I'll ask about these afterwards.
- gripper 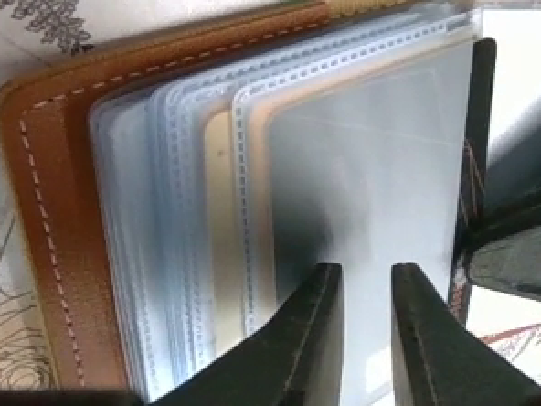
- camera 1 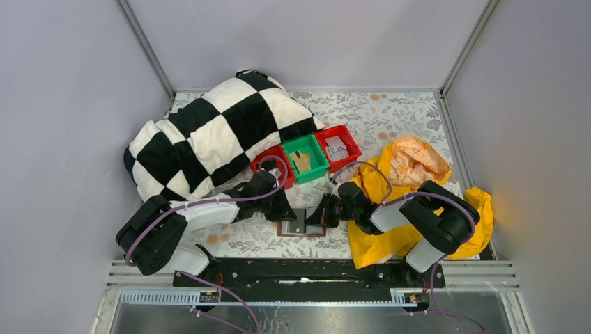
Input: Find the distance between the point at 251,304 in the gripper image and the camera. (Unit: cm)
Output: 15.1 cm
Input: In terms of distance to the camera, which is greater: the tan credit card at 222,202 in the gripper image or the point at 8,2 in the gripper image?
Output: The tan credit card at 222,202 in the gripper image
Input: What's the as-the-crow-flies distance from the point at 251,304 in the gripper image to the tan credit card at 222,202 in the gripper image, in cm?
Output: 2.6 cm
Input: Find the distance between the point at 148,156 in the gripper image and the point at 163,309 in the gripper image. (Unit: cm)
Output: 3.1 cm
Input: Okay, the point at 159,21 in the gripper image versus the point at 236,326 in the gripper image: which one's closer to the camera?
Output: The point at 159,21 in the gripper image
